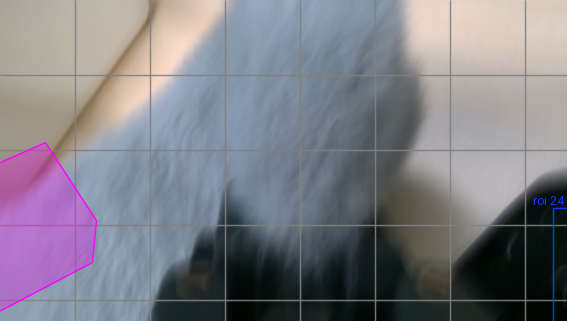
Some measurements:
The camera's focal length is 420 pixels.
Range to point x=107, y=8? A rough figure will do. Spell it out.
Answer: Twenty-nine centimetres.
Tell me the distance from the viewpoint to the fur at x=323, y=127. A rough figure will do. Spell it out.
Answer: Eight centimetres.
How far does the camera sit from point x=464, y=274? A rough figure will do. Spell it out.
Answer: Thirteen centimetres.
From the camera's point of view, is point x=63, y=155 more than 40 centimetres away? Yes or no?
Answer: No.
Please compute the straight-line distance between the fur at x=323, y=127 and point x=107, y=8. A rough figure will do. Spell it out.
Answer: Twenty-six centimetres.
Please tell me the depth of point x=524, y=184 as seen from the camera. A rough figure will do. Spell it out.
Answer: Fourteen centimetres.
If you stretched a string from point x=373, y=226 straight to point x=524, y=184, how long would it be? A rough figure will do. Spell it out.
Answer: Eight centimetres.
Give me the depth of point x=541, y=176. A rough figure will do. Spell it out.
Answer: Fourteen centimetres.
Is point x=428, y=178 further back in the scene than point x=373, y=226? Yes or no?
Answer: Yes.
